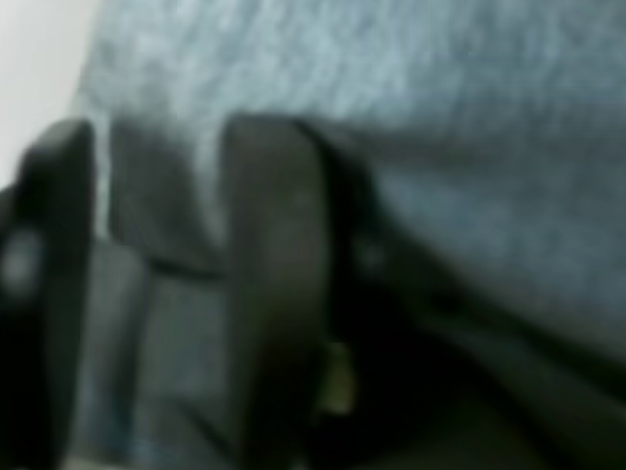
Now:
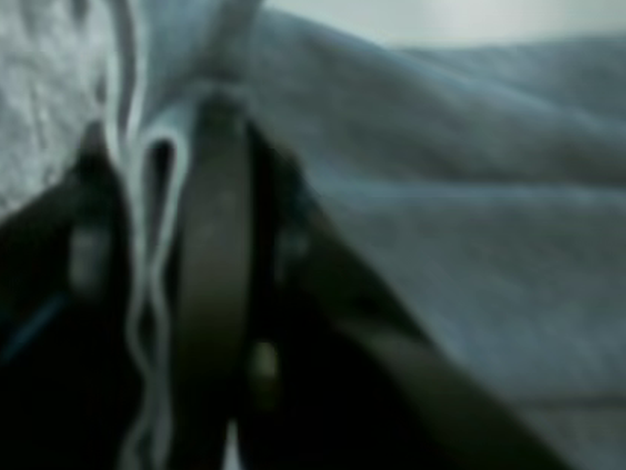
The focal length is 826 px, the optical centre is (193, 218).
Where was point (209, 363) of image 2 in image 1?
on the gripper
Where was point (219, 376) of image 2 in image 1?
on the gripper
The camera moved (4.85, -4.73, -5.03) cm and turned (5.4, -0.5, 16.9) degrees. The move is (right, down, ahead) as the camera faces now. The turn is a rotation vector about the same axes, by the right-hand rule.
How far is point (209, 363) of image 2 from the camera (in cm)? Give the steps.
Match in image 1: it moves with the camera, so can't triangulate
Depth ≈ 9.5 cm
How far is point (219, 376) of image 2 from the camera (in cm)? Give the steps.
Match in image 1: it moves with the camera, so can't triangulate
Depth ≈ 9.6 cm
